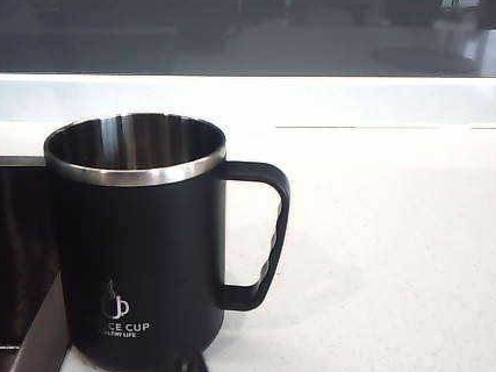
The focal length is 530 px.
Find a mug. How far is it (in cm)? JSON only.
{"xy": [138, 242], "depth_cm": 22.4}
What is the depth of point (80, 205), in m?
0.22
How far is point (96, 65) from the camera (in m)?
0.60
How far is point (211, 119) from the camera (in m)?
0.62
